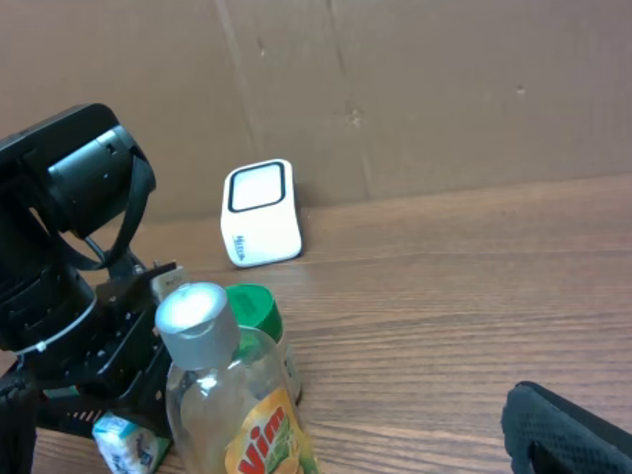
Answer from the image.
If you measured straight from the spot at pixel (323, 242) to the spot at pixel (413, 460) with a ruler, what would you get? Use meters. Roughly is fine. 0.31 m
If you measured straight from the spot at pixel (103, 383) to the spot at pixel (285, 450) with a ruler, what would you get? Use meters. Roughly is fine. 0.11 m
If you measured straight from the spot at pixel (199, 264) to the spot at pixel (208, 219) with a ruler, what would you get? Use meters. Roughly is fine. 0.15 m
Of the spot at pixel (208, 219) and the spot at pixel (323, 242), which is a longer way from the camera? the spot at pixel (208, 219)
